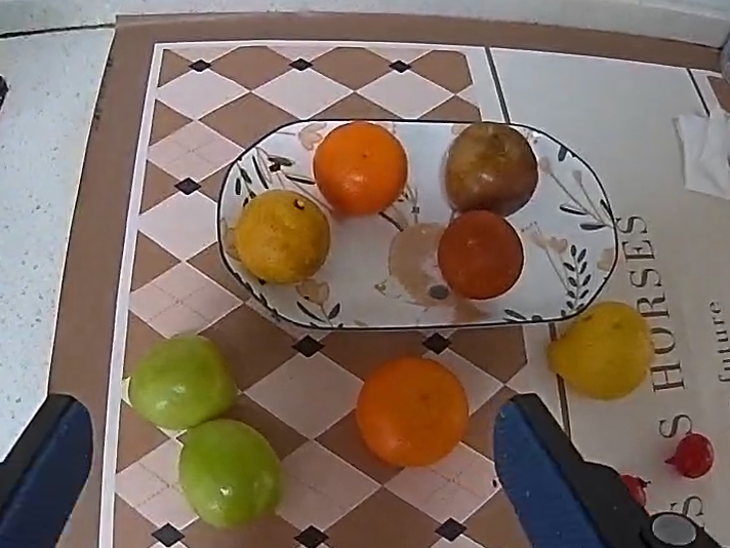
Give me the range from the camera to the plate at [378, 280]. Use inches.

roughly 16.0 inches

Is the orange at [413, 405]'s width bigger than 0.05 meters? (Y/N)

Y

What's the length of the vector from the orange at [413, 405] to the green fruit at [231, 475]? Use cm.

roughly 10.4 centimeters

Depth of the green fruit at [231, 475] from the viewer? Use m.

roughly 0.305 meters

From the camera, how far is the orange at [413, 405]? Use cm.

roughly 32.6 centimeters

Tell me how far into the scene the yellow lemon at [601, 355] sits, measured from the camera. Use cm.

roughly 33.5 centimeters

